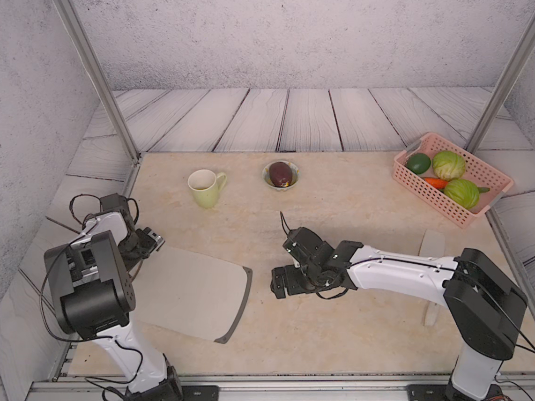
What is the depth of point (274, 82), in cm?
106.7
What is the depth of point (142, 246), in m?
0.864
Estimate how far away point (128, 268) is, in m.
0.849
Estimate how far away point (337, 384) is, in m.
0.778
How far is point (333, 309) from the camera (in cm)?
87.8
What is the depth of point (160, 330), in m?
0.852
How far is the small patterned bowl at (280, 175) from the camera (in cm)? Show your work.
Endpoints: (262, 175), (299, 175)
Real size ≈ 11.6 cm
Size in pixels = 299 − 262 = 37 px
Focal length ≈ 350 px
Depth = focal length × real size / size in pixels = 350 × 11.6 / 37 = 109.7 cm
